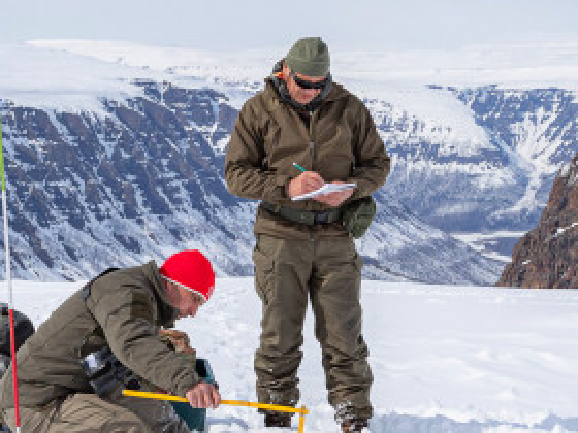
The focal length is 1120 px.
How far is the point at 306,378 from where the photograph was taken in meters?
11.7

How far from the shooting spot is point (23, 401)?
7.12 m

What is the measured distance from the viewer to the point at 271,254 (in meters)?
8.47

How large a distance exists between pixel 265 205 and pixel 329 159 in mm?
638

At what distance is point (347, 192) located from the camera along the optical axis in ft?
26.6

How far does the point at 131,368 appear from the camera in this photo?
6691 millimetres

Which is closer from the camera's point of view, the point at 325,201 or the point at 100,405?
the point at 100,405

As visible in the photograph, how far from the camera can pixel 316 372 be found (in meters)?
12.1

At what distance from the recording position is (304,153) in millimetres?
8261

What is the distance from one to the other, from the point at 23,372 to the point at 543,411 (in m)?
4.90

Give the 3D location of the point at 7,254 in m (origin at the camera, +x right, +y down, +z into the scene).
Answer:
(-1.96, 0.27, 7.77)

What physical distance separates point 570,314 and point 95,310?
11.3 meters

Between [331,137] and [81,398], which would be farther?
[331,137]

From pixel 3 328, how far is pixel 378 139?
3073mm

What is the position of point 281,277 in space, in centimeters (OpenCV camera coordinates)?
(-5, 47, 851)

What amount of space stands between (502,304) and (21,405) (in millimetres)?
12554

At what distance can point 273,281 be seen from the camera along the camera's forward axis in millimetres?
8537

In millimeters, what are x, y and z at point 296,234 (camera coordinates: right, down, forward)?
(55, 133, 8392)

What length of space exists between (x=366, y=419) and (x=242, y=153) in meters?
2.25

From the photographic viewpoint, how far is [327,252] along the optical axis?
27.7 ft
